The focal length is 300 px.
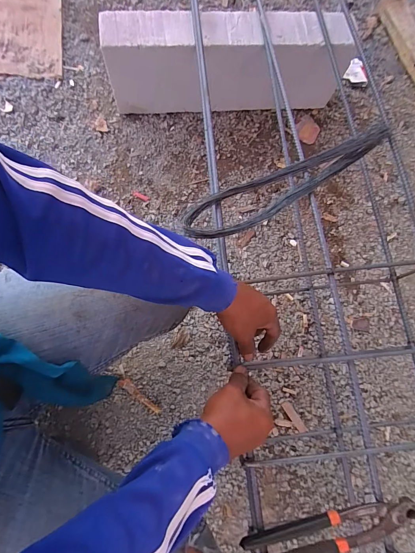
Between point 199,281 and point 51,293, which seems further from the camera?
point 51,293

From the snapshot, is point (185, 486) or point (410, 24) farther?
point (410, 24)

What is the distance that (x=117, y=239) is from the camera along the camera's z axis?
285 millimetres

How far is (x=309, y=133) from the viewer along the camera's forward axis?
0.853 m

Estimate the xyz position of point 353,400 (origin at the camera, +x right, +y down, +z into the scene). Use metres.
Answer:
(0.328, 0.278, 0.670)

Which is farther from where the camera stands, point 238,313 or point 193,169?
point 193,169

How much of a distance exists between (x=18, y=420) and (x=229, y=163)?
0.713 metres

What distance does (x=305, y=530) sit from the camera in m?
0.371

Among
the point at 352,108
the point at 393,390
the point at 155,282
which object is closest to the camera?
the point at 155,282

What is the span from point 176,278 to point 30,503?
0.288 m

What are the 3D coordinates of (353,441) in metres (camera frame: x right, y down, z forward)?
(0.314, 0.356, 0.646)

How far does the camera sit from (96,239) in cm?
27.2

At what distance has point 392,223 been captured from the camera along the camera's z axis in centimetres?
80.2

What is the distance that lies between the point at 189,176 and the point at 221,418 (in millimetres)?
624

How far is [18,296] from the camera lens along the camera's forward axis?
378 millimetres

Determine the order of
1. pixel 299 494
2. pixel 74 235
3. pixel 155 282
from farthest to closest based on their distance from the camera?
pixel 299 494 → pixel 155 282 → pixel 74 235

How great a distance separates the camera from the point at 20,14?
31.78 inches

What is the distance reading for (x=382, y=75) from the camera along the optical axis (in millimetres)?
949

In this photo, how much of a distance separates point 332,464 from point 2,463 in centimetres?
60.6

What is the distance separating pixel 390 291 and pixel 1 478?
822 mm

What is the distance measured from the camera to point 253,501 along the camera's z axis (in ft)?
1.307

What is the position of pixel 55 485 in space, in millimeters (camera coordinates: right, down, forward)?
(-172, 238, 348)

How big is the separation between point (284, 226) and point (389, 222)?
29.4 cm
